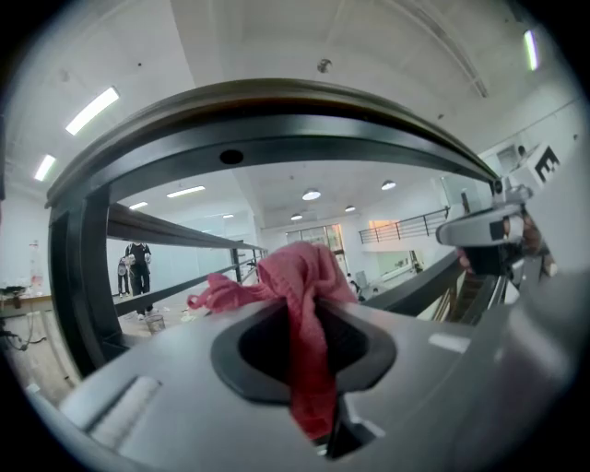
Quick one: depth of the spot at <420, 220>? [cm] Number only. 416.7
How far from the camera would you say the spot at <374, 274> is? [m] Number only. 7.177
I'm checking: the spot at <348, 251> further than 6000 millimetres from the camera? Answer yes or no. yes
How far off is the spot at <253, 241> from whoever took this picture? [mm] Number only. 4188
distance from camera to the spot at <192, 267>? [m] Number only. 3.597
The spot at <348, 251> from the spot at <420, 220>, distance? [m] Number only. 4.176
